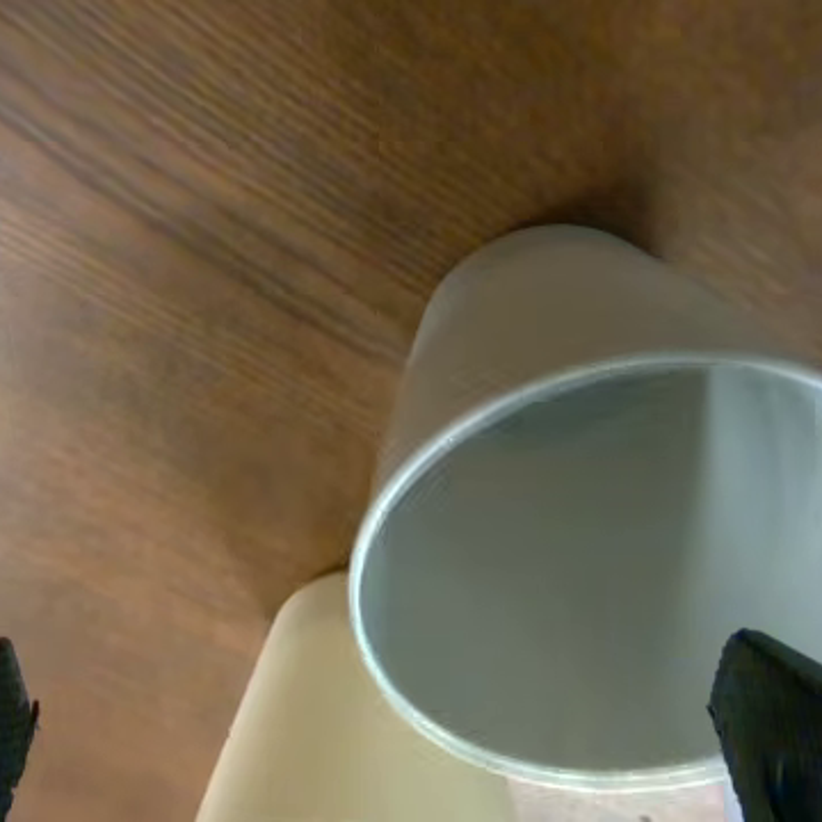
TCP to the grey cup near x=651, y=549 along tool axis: 4.9 centimetres.
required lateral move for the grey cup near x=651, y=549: Right.
